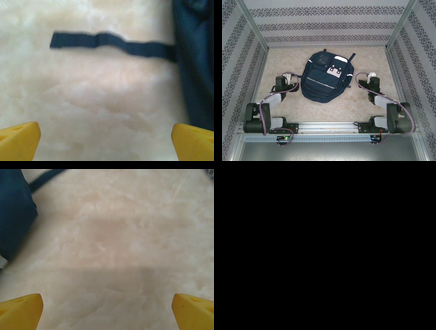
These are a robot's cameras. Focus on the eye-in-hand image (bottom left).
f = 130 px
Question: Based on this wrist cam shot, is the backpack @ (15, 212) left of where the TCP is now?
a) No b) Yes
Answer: b) Yes

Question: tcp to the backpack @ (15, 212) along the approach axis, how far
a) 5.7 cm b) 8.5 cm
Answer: b) 8.5 cm

